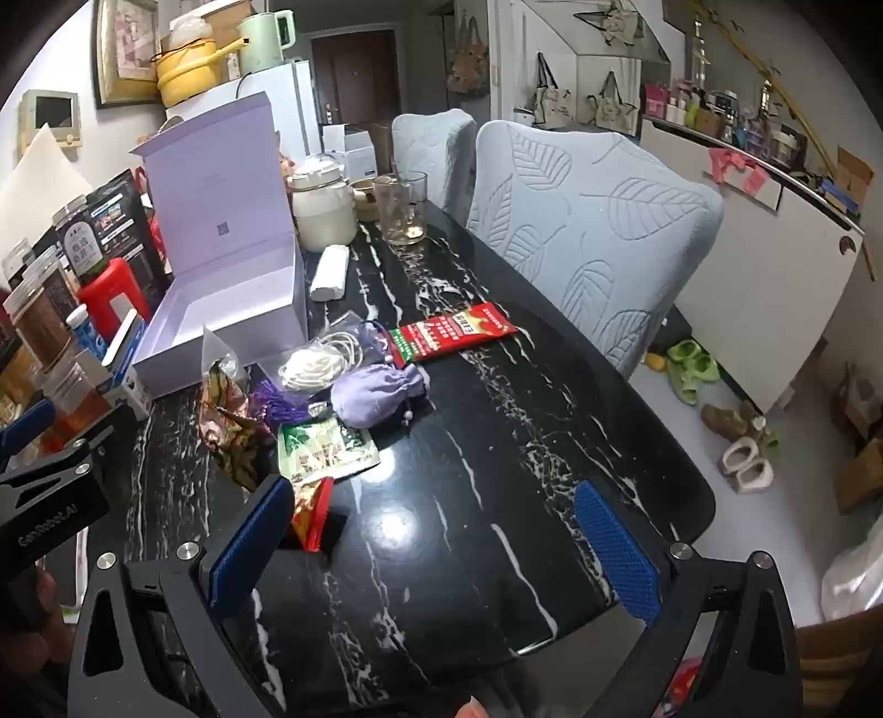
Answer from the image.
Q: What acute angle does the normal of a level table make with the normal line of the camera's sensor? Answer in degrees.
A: 46°
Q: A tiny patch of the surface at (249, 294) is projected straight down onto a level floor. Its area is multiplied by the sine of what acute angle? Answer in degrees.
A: 88°
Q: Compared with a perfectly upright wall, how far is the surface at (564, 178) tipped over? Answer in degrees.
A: 32°
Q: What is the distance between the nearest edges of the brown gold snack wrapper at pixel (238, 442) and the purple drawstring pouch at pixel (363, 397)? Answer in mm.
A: 61 mm
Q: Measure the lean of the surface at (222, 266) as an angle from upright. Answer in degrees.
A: 6°
